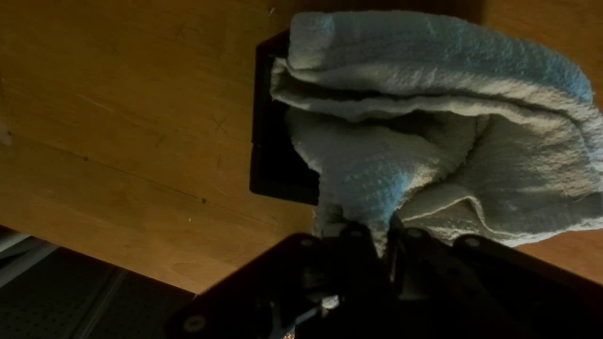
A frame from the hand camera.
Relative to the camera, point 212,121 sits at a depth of 329 millimetres.
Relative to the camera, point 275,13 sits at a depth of 274 millimetres.
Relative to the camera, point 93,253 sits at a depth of 449 millimetres.
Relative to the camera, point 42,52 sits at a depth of 326 millimetres.
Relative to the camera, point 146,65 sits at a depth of 314 millimetres.
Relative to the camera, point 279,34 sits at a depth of 271 millimetres.
